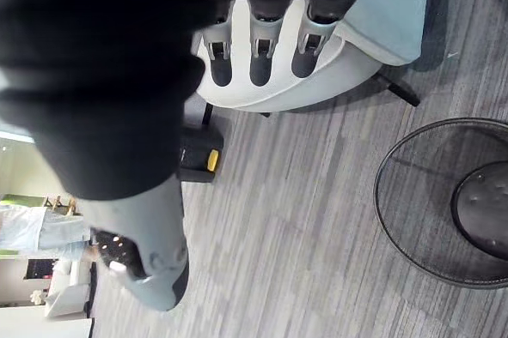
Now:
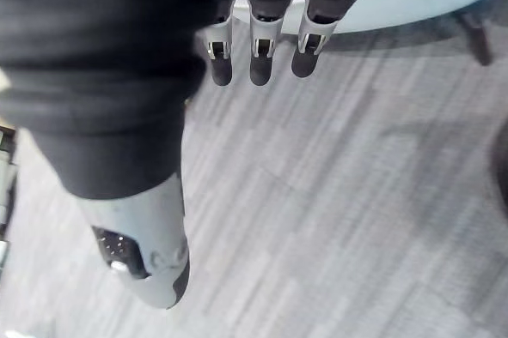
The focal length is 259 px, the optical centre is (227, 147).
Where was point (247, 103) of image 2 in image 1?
[260, 163]
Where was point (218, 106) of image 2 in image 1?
[240, 169]
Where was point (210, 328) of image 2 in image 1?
out of view
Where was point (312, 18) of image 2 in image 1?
on the gripper
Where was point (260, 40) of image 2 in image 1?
on the gripper
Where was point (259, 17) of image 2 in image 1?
on the gripper
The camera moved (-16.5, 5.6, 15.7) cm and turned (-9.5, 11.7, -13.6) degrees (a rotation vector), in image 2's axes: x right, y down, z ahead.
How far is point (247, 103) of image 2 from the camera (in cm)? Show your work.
Match in image 1: (260, 163)
Lens distortion: small
Without the rotation = (260, 163) rotated by (9.5, -11.7, 13.6) degrees = (208, 121)
Disparity in x = 208 − 247 = -39 px
Pixels from centre = 208 − 227 = -19 px
Depth = (focal length × move right − pixels from centre × move ahead) / disparity = (259 × (-16.5) − (-19) × 15.7) / (-39) = (-4273.5 − (-298.3)) / (-39) = -3975.2 / (-39) = 101.9 cm
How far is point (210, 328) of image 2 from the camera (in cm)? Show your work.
Match in image 1: out of view, so can't triangulate
Estimated depth ≈ 80.3 cm
